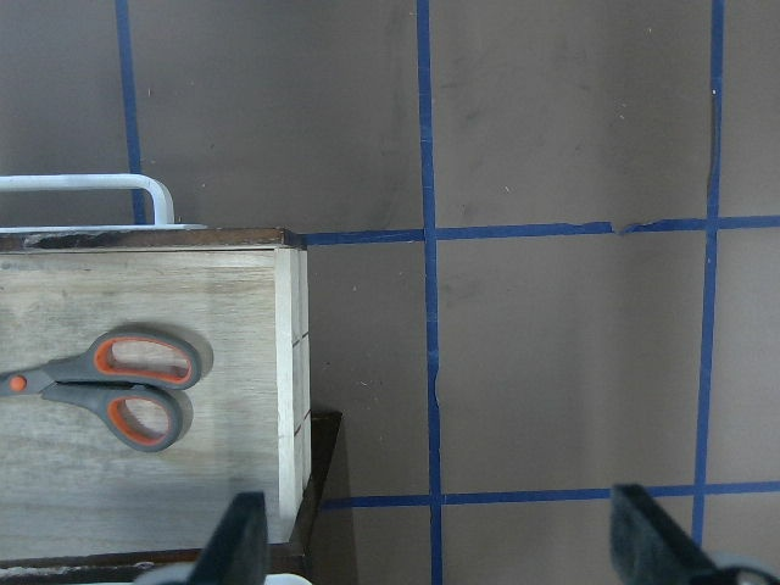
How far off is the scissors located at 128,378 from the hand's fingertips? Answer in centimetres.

27.0

